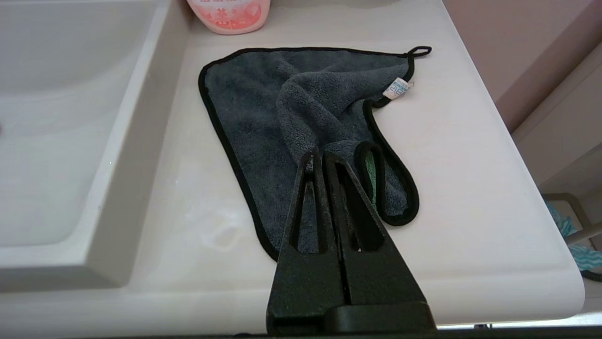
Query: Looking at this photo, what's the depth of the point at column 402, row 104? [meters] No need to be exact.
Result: 0.33 meters
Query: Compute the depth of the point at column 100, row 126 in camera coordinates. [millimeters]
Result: 361 millimeters
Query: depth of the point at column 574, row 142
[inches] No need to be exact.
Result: 22 inches
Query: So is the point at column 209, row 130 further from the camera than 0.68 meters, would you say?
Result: no
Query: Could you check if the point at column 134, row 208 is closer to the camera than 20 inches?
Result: yes
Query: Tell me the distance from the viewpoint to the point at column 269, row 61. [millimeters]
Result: 360 millimeters
